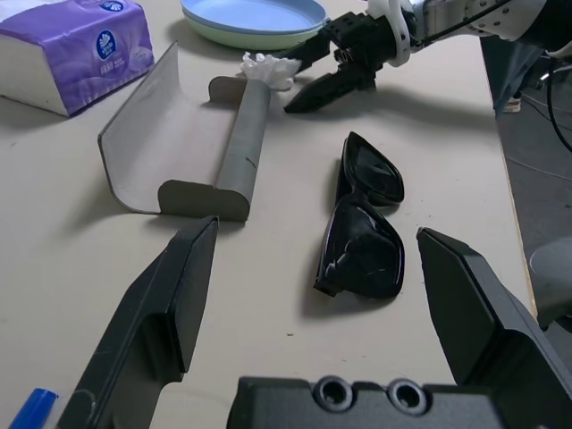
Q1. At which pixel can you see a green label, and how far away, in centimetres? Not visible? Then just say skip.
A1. skip

Q2. In the actual world, the green plate located at (259, 36) is how far from the spot at (314, 39)? Not visible? Then just say skip.
A2. 8.1 cm

Q3. What distance is there between the spot at (476, 72) and the spot at (110, 90)?
A3. 44.4 cm

Q4. Can you tell how far the spot at (27, 84) is from the camera?
A4. 29.1 cm

